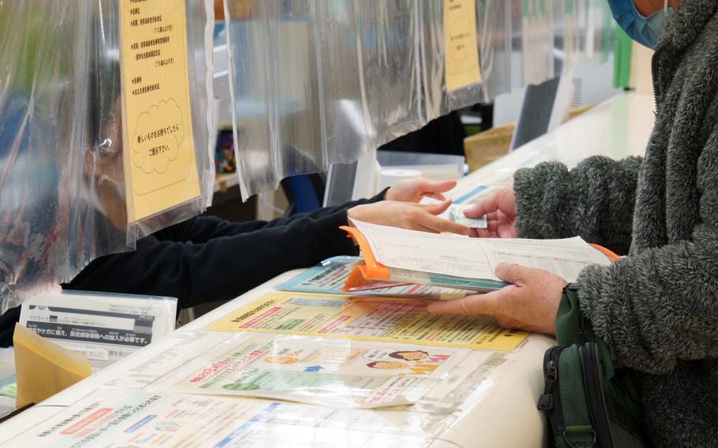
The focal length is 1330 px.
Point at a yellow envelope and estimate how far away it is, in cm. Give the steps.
Location: (44, 367)
Edges: (15, 356), (83, 378)
Apparent span = √((83 − 15)² + (378 − 356)²) = 71 px
Real span ≈ 7.7 cm
Distance = focal length × real span ÷ apparent span = 1330 × 7.7 ÷ 71 = 144.2 cm
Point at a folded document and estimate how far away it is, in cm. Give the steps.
Location: (461, 258)
Edges: (364, 255), (615, 258)
Apparent span = √((615 − 364)² + (258 − 255)²) = 251 px
Real span ≈ 30.2 cm
Distance = focal length × real span ÷ apparent span = 1330 × 30.2 ÷ 251 = 160.0 cm
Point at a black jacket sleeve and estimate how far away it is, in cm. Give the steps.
Location: (219, 255)
Edges: (65, 286), (383, 196)
Apparent span = √((383 − 65)² + (286 − 196)²) = 330 px
Real span ≈ 46.5 cm
Distance = focal length × real span ÷ apparent span = 1330 × 46.5 ÷ 330 = 187.4 cm
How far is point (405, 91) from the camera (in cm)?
214.6
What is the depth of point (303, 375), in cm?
137.9
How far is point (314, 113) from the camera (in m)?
1.854
